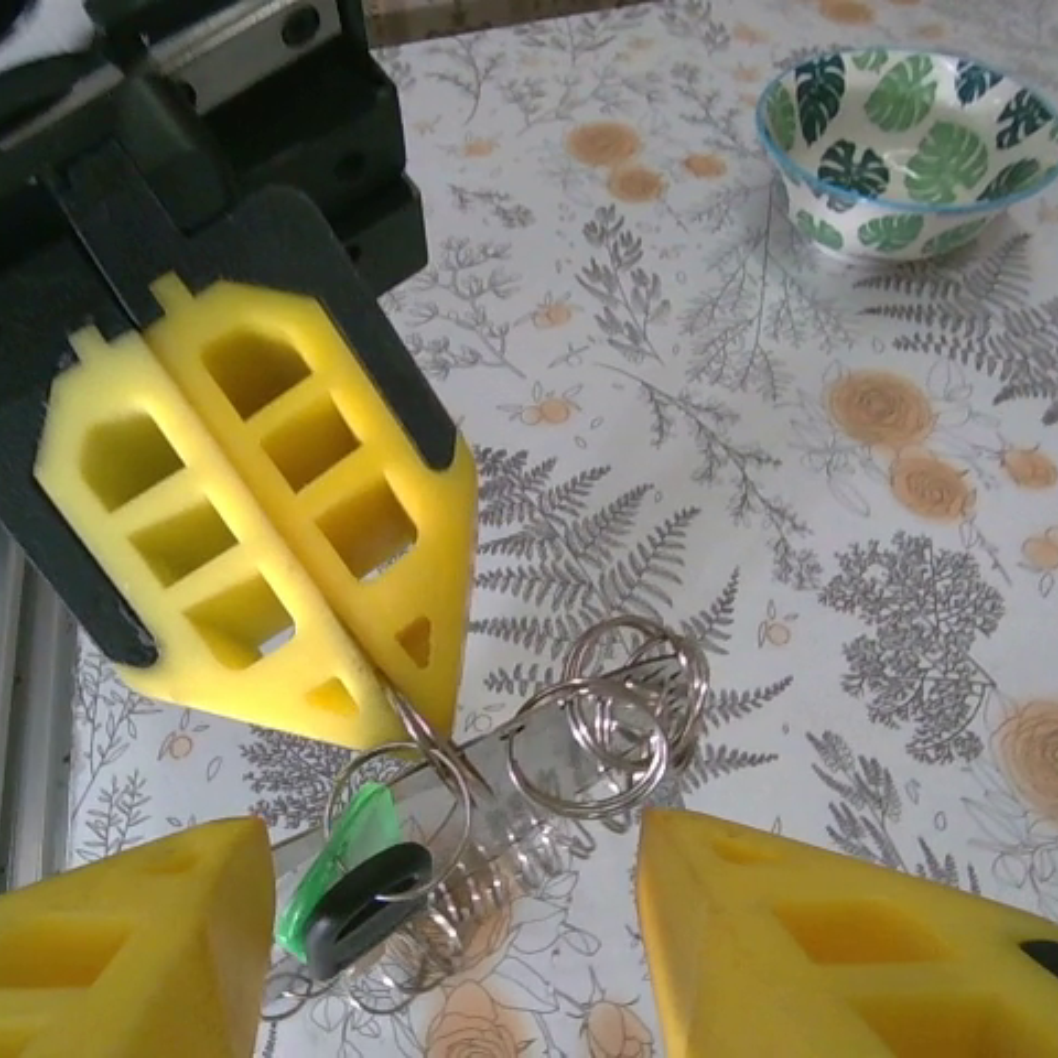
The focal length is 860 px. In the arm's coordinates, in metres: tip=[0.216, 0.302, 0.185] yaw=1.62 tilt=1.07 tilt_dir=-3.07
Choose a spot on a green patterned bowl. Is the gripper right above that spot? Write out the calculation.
Green patterned bowl: pixel (902, 148)
Where the gripper would land: (482, 1032)
Offset right in the picture ≈ 0.215 m
Offset up in the picture ≈ 0.358 m
Picture right, in the arm's axes = (cos(yaw), sin(yaw)) = (cos(1.62), sin(1.62)) = (-0.049, 0.999)
Picture up, in the arm's axes = (-sin(yaw), cos(yaw)) = (-0.999, -0.049)
Move = offset right · picture right + offset up · picture up = 0.215 · (-0.049, 0.999) + 0.358 · (-0.999, -0.049) = (-0.368, 0.197) m
Target = tip + move = (0.216, 0.302) + (-0.368, 0.197) = (-0.152, 0.499) m
Distance to move = √((-0.368)² + 0.197²) = 0.417 m
Lined up (within 0.02 m)? 0.417 ≥ 0.02, so no
